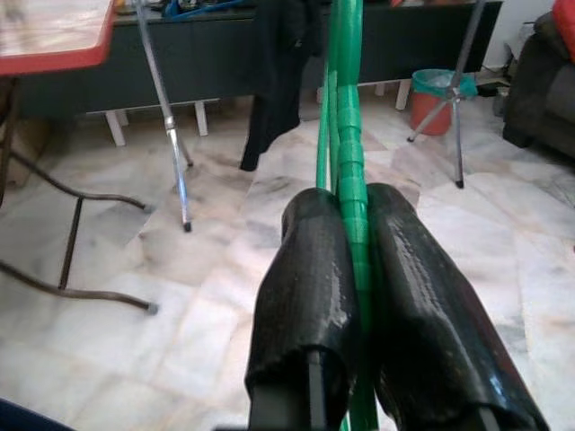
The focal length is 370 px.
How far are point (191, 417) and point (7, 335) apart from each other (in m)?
0.53

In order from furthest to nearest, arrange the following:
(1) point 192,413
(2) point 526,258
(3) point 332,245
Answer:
(2) point 526,258
(1) point 192,413
(3) point 332,245

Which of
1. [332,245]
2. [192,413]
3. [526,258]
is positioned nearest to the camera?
[332,245]

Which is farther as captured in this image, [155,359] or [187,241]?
[187,241]

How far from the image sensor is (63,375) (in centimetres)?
81.3

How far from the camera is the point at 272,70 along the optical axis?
1.06m

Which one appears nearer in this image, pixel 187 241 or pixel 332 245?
pixel 332 245

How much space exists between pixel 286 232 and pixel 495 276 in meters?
1.15

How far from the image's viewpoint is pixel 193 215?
127.9 centimetres

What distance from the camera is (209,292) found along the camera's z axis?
3.295 feet

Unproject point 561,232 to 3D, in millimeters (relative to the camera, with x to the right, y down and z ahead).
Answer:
(906, 69, 1200)

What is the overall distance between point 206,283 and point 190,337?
0.568ft

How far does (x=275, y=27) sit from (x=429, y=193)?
813 millimetres

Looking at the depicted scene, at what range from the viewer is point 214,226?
123.0 centimetres

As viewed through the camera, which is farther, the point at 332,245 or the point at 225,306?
the point at 225,306

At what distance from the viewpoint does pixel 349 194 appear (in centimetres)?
8.3

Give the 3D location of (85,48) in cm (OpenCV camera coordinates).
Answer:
(-24.7, -19.7, 43.3)

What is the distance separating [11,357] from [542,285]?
138.9cm

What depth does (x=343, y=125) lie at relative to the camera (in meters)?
0.09

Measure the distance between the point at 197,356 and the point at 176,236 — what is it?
452 millimetres

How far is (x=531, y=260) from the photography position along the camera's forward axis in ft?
3.60

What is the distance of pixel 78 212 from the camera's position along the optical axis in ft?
3.56

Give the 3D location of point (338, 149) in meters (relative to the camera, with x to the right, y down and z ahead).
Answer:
(0.012, -0.016, 0.092)
